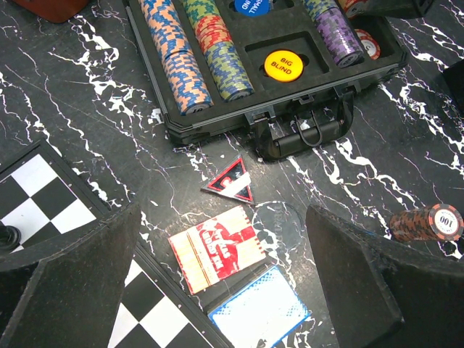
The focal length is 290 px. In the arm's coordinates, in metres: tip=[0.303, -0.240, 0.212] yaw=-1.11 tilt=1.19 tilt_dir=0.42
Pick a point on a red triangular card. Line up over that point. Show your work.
Red triangular card: pixel (233, 183)
Spot straight below the gripper: (206, 241)
Offset right in the image: about 0.031 m
Offset up in the image: about 0.073 m
Image right, in the arm's axes = (cos(yaw), sin(yaw)) = (cos(-1.11), sin(-1.11)) = (0.445, -0.896)
Image up, in the arm's axes = (-sin(yaw), cos(yaw)) = (0.896, 0.445)
Move = offset right * image right + offset up * image up = 0.031 * (0.445, -0.896) + 0.073 * (0.896, 0.445) = (0.079, 0.005) m
Goal = tip + move = (0.303, -0.240) + (0.079, 0.005) = (0.382, -0.235) m
Length of the move = sqrt(0.079^2 + 0.005^2) = 0.079 m
Lined up already (within 0.02 m)? 0.079 >= 0.02, so no
